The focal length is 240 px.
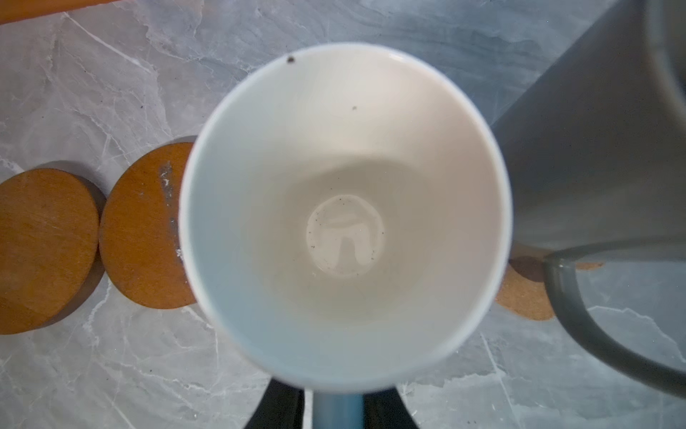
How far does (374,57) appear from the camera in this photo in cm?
6.8

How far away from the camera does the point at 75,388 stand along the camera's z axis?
16.1cm

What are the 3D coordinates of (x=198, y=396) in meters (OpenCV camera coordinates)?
(-0.087, 0.114, 0.155)

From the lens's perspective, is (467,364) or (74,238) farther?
(74,238)

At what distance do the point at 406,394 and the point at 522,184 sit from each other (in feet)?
0.429

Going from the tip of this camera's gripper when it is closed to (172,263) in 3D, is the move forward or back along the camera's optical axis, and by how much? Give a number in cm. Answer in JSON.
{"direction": "forward", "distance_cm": 6.7}

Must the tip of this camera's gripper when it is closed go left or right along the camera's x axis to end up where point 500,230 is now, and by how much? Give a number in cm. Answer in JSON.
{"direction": "right", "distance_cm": 4.0}

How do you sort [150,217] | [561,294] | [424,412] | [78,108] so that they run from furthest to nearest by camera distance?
[78,108], [150,217], [424,412], [561,294]

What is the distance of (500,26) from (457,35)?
0.035 metres

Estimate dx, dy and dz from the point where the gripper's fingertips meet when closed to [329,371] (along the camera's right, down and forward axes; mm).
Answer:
(0, -14, -38)

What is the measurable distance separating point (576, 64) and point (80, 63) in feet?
1.121

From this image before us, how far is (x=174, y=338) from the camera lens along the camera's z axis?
0.535 feet

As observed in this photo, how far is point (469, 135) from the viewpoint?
0.210ft

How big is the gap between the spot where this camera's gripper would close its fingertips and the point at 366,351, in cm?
3.5

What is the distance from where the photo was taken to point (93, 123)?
0.201 m

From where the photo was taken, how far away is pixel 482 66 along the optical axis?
189 mm

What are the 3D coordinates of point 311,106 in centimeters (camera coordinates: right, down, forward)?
(-0.7, -3.0, 7.7)

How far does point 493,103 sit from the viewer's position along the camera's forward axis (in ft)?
0.596

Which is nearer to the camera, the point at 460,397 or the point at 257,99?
the point at 257,99

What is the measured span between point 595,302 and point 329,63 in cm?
20.7

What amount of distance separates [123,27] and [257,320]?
295 millimetres

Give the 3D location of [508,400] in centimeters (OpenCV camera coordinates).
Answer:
(10.4, 10.8, 14.3)

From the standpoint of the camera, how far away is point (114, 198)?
0.174m

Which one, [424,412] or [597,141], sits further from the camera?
[424,412]

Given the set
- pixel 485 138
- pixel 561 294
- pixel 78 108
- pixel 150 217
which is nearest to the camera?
pixel 485 138

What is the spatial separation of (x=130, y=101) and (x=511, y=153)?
27.4 cm

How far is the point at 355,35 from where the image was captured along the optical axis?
202 mm
